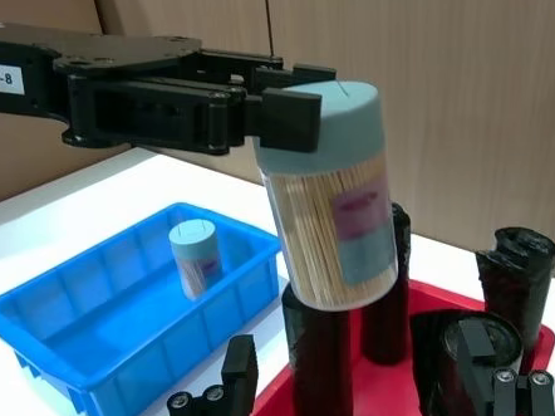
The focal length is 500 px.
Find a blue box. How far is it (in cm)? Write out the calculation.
Pixel: (106, 326)
Edge pixels: (42, 376), (230, 218)
Span in the image = √((230 − 42)² + (376 − 218)²) = 246 px
True span ≈ 24.9 cm
Distance from the camera = focal length × true span ÷ span in the image = 500 × 24.9 ÷ 246 = 50.6 cm
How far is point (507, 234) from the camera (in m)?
0.377
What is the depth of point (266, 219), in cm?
72.7
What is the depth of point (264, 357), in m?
0.492
